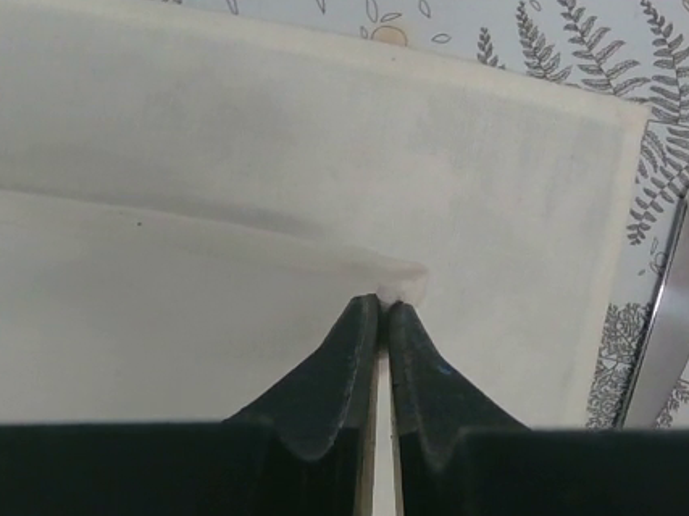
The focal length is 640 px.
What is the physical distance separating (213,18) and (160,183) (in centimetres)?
5.9

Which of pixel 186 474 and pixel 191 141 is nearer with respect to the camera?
pixel 186 474

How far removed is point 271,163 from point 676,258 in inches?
6.46

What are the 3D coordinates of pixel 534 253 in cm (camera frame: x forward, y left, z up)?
(23.9, -7.3, 0.2)

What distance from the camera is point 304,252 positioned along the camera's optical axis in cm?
22.4

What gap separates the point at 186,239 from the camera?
8.68 inches

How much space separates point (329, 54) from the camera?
0.730 ft

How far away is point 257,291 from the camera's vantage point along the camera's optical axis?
22.0cm

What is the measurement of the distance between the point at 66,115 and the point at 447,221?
13.6 centimetres

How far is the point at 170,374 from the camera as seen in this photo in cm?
21.8

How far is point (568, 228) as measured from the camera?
0.24 m

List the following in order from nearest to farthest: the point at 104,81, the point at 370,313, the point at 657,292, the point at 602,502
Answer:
the point at 602,502 → the point at 370,313 → the point at 104,81 → the point at 657,292

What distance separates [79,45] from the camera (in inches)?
8.40

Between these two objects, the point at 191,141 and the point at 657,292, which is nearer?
the point at 191,141

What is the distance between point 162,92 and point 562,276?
0.16 metres

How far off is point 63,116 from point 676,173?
8.97 inches

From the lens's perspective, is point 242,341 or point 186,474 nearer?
point 186,474

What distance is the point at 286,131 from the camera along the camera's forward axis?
0.22 metres

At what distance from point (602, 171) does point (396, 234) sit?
0.279 ft

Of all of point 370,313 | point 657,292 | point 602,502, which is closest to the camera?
point 602,502

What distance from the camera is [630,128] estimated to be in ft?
0.78

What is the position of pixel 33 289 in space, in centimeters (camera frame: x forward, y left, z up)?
(21.7, 10.3, -1.0)

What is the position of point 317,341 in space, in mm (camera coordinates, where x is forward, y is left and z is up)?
(220, 9, -28)
